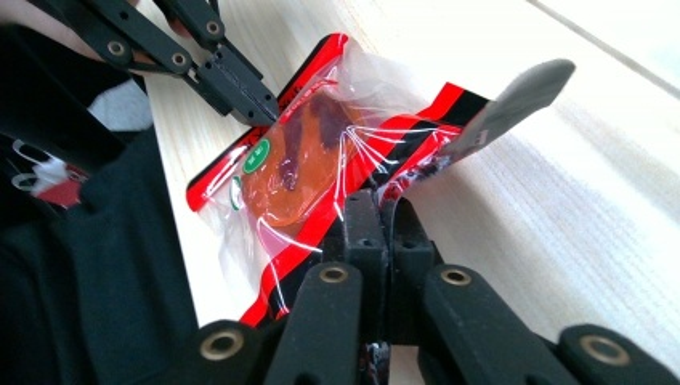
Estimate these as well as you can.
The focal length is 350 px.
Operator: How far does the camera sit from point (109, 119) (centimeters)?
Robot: 141
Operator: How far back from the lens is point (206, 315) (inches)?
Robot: 6
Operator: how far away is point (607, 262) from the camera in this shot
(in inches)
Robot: 4
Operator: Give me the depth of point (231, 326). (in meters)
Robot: 0.06
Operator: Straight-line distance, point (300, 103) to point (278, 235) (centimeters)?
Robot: 6
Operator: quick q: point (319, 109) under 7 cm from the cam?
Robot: No.
